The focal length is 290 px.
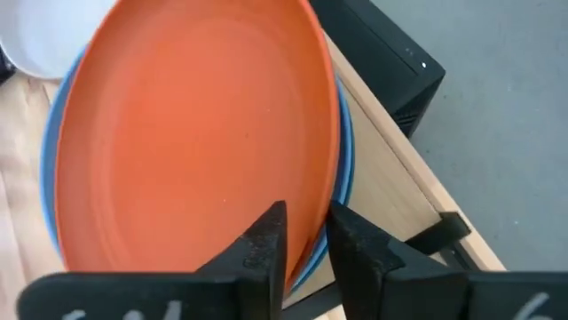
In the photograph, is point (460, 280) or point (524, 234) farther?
point (524, 234)

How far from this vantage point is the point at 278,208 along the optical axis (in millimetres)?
98

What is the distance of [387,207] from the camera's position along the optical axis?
19.3 cm

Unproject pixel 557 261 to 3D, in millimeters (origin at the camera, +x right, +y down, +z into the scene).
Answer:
(771, 281, 798)

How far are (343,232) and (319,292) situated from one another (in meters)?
0.124

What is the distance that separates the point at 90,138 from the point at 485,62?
3.814 feet

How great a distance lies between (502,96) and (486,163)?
0.230 m

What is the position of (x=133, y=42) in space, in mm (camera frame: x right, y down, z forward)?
(-101, -81, 192)

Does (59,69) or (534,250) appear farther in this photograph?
(534,250)

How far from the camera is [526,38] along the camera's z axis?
94.2cm

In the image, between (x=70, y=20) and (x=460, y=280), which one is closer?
(x=460, y=280)

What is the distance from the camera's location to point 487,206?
34.54 inches

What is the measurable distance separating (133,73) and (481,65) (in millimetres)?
1121

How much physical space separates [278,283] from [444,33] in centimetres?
120.6

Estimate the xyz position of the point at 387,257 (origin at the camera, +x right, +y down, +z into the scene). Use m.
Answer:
(0.023, 0.021, 0.064)

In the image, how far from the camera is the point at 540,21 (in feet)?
3.090

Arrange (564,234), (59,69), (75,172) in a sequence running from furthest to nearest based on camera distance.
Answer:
1. (564,234)
2. (59,69)
3. (75,172)

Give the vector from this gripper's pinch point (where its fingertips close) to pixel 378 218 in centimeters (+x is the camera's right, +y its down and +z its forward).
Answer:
(5.4, 2.0, 8.6)

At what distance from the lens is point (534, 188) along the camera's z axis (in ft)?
2.792

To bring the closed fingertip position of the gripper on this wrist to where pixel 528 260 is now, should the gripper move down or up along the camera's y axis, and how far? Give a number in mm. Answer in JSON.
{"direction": "down", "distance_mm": 267}

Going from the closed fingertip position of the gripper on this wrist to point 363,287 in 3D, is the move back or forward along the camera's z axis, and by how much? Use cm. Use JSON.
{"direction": "back", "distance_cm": 3.6}

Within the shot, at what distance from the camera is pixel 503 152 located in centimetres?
89.4

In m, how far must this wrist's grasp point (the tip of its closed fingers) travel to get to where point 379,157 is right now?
0.111

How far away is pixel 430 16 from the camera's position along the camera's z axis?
3.411 ft

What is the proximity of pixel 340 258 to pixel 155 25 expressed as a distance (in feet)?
0.608

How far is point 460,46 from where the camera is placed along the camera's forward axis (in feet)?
3.250

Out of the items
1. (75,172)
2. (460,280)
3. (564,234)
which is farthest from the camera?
(564,234)
